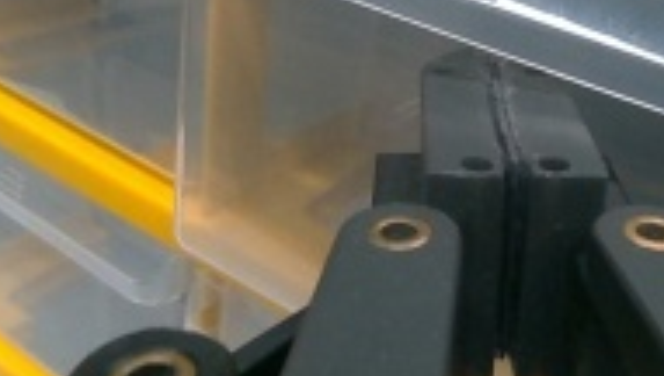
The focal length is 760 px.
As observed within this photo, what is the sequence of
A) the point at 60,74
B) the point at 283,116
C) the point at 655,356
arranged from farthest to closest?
the point at 60,74
the point at 283,116
the point at 655,356

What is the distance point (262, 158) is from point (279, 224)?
0.59 inches

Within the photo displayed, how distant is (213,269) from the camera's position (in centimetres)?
17.7

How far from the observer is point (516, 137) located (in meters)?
0.090

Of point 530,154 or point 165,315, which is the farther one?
point 165,315

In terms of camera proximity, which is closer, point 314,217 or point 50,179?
point 314,217

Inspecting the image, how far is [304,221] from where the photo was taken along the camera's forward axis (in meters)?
0.161

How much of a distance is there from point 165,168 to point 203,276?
0.027 m

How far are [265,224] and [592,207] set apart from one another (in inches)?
3.84

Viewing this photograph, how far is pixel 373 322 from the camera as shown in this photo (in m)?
0.064

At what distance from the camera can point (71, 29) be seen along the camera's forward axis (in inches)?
7.43

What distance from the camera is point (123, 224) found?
19.3 centimetres

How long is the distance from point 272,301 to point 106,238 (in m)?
0.054

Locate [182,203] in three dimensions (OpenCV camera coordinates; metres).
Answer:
(-0.032, 0.003, 0.173)

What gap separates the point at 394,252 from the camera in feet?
0.240

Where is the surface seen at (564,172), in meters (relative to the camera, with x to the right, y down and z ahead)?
(0.026, -0.002, 0.081)

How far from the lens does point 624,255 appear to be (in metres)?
0.070

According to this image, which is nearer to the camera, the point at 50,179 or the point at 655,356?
the point at 655,356

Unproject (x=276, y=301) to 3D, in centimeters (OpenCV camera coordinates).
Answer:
(-1.1, 2.3, 16.5)

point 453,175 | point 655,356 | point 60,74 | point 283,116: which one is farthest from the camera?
point 60,74

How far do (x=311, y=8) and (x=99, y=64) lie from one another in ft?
0.237

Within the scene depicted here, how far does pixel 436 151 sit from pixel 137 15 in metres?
0.107

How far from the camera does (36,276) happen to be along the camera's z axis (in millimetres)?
240
